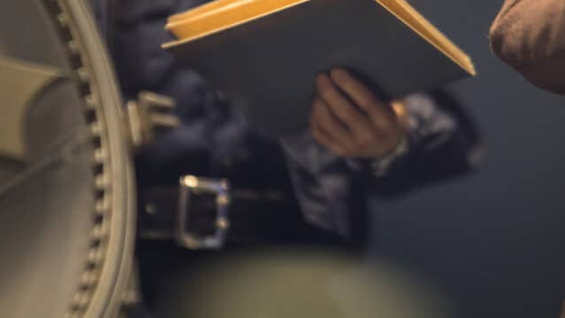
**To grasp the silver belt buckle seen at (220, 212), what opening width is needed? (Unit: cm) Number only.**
5.8

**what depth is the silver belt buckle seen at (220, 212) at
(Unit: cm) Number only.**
127.5

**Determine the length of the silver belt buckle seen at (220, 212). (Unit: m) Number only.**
0.081

